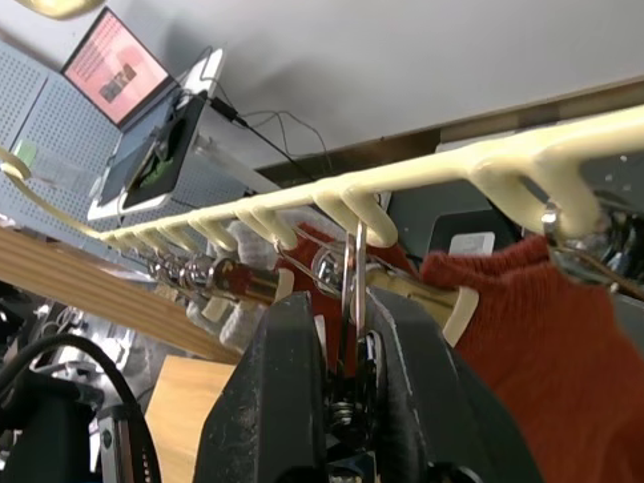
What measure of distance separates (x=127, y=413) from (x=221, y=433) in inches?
5.66

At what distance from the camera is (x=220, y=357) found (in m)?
0.611

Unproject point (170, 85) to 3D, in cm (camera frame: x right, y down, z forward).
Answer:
(-37.1, -38.0, 125.3)

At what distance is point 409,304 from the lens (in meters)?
0.087

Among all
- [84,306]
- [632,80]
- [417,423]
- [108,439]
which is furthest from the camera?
[632,80]

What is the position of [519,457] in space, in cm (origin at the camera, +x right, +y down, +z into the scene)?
(2.4, 2.6, 6.3)

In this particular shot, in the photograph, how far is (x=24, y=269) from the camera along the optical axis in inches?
18.76

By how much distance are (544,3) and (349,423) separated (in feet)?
3.470

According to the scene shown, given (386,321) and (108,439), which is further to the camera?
(108,439)

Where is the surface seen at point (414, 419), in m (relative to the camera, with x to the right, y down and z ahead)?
(0.011, 0.022, 0.064)

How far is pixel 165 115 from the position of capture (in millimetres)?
1206

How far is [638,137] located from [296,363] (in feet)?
0.174

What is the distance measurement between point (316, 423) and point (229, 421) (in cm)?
1.2

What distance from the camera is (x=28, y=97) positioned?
146.8cm

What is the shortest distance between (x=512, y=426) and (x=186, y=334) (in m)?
0.556

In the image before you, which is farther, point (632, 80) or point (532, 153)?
point (632, 80)

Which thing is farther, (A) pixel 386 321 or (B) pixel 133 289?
(B) pixel 133 289

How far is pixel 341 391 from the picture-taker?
0.272 ft

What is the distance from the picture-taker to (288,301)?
0.296ft

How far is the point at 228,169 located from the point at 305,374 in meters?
1.167

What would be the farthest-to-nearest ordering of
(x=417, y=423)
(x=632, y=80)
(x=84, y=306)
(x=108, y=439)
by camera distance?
(x=632, y=80) > (x=84, y=306) > (x=108, y=439) > (x=417, y=423)

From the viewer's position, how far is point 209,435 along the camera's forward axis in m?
0.065

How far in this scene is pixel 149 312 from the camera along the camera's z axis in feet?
1.827
